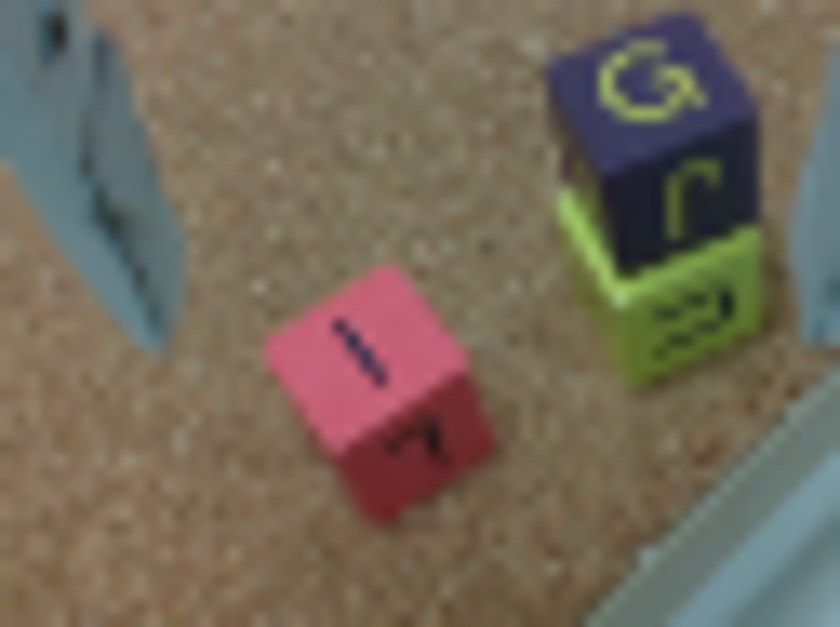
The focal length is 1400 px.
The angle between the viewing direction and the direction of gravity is 36°.
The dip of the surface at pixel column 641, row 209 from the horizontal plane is 86°.
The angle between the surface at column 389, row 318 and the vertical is 88°.
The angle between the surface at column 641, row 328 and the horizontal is 87°.
